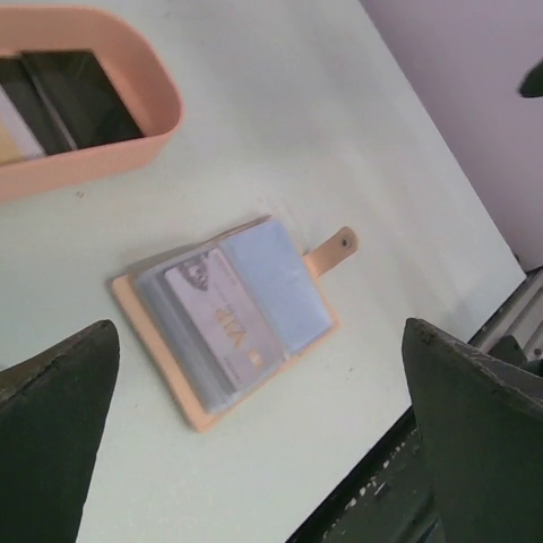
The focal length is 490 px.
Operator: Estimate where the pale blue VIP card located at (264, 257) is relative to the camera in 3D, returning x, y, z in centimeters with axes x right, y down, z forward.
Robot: (-0.1, -1.2, 36.0)
